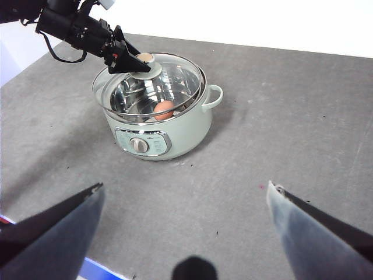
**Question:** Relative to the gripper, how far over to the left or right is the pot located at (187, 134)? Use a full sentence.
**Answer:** Taken left-right from the claw, the pot located at (187, 134) is located 0.8 centimeters to the left.

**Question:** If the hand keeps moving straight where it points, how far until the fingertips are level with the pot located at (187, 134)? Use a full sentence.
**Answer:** The forward offset of the pot located at (187, 134) from the gripper's fingertips along the tool axis is 39.4 centimeters.

